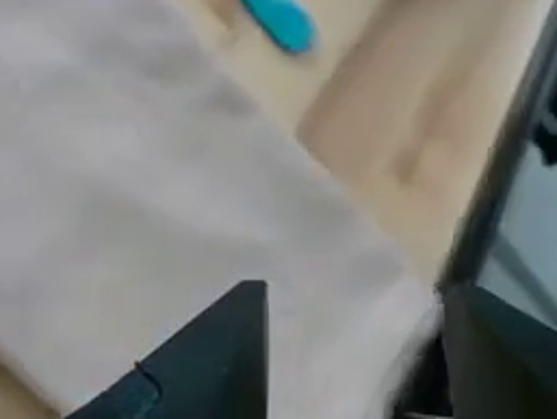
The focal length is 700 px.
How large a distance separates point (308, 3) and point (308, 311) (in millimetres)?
129

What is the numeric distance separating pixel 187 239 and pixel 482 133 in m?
0.18

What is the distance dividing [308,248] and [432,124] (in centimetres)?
10.6

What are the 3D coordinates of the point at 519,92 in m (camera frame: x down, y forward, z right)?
(-0.064, 0.379, 0.132)

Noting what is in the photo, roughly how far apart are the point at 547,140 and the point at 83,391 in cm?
61.5

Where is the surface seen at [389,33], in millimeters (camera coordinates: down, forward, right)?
(-81, 320, 51)

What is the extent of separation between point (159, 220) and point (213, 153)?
0.105 feet

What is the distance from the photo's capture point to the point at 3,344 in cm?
18.8

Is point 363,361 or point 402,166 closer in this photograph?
point 363,361

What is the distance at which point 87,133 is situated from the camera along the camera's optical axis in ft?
0.71

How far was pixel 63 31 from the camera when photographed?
0.711 feet

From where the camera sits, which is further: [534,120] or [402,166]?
[534,120]

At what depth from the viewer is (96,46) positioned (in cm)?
22.2

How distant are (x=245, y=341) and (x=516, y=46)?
0.35m

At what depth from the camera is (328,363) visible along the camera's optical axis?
0.25 metres

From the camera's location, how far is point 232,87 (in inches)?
9.78

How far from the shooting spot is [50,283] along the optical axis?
0.653ft

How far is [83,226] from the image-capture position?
0.21 meters

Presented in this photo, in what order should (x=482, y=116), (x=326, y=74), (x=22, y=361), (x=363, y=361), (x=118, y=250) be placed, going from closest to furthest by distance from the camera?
(x=22, y=361)
(x=118, y=250)
(x=363, y=361)
(x=326, y=74)
(x=482, y=116)

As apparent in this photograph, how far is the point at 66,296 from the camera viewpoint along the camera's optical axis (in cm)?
20.1

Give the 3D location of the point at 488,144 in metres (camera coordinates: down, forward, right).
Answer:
(-0.033, 0.352, 0.107)

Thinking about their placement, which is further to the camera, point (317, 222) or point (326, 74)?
point (326, 74)

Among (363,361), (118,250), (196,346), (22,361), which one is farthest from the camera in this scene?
(363,361)
